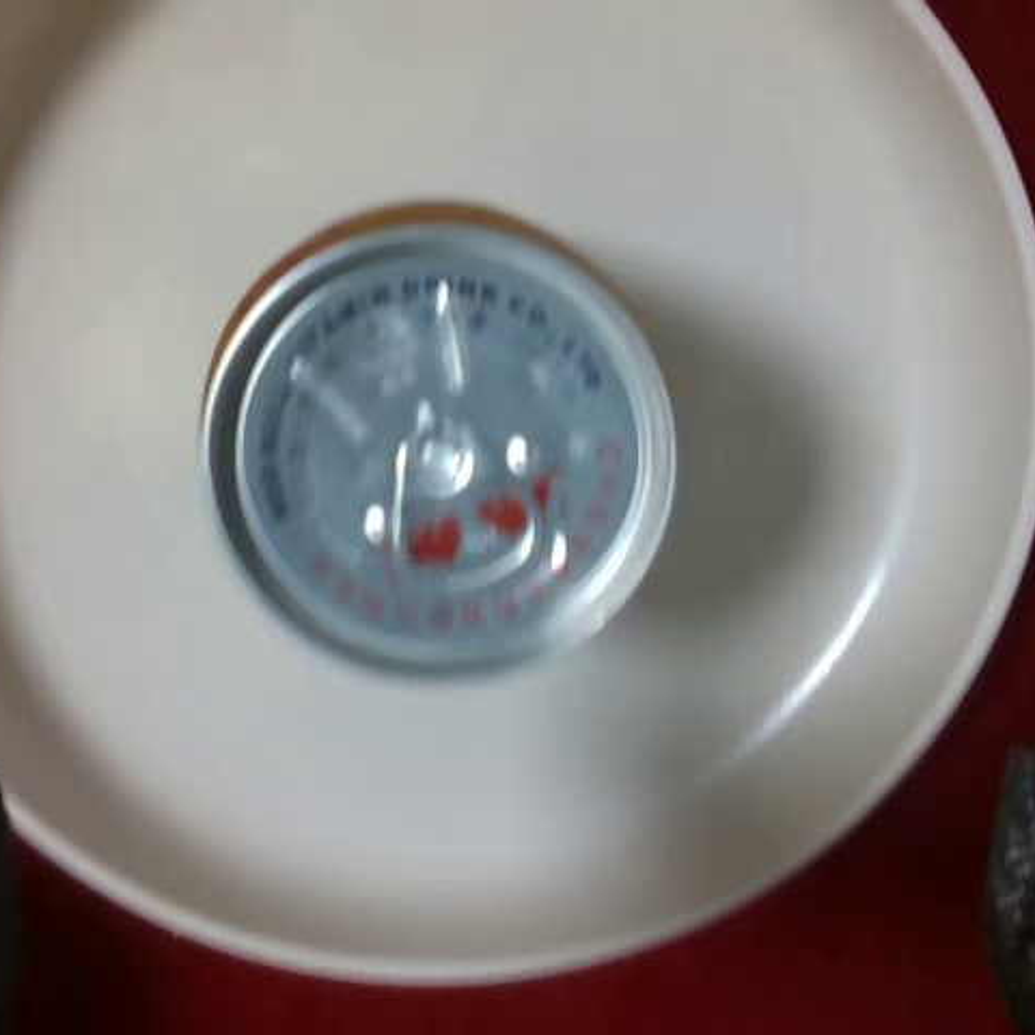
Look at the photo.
the can seen at [440, 451] span across: 60 millimeters
